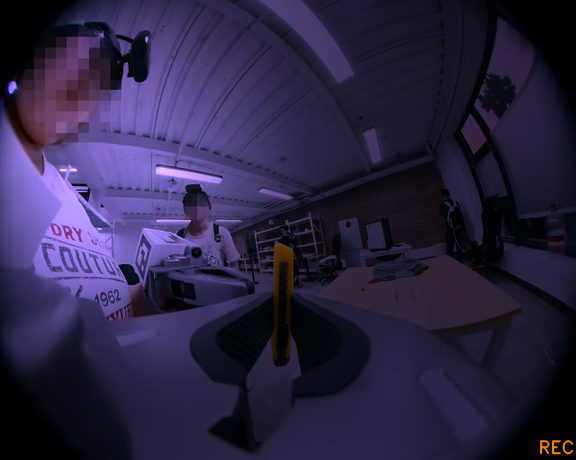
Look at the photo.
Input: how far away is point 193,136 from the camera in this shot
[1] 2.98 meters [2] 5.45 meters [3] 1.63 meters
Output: 3
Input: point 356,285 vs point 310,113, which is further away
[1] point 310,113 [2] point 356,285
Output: 1
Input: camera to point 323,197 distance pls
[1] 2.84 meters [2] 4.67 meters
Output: 2
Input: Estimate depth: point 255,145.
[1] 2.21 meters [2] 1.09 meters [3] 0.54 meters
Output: 1
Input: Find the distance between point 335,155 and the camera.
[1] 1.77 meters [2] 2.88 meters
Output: 2
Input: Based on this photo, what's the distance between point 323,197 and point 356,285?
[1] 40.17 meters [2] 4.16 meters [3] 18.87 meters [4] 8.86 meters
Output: 2
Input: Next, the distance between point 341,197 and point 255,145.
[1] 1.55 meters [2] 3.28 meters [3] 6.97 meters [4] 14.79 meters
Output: 2
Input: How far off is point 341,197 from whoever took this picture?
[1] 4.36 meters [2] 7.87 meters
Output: 1
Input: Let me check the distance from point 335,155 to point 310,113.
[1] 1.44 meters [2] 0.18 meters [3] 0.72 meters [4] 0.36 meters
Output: 1
